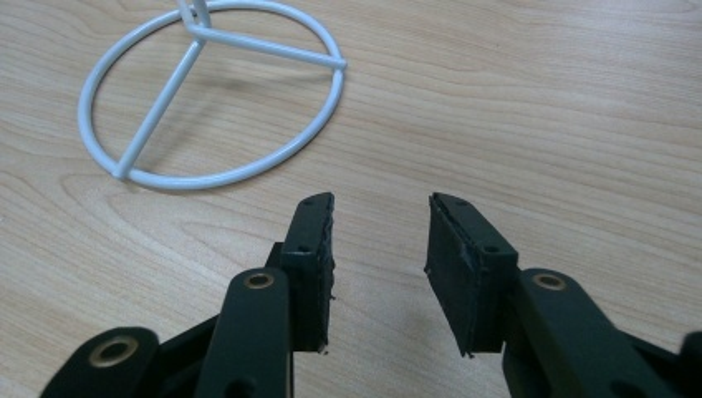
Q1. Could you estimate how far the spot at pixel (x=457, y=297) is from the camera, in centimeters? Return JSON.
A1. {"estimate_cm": 8.2}

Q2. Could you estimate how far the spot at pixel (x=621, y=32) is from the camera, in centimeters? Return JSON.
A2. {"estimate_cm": 19.9}

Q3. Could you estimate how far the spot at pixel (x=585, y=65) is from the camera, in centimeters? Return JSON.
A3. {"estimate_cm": 18.8}

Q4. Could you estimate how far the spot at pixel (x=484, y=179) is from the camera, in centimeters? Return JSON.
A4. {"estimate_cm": 15.6}

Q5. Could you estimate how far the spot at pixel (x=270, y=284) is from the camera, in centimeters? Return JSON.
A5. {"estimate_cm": 6.8}

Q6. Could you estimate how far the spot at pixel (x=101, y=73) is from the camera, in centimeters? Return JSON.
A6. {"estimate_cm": 19.6}

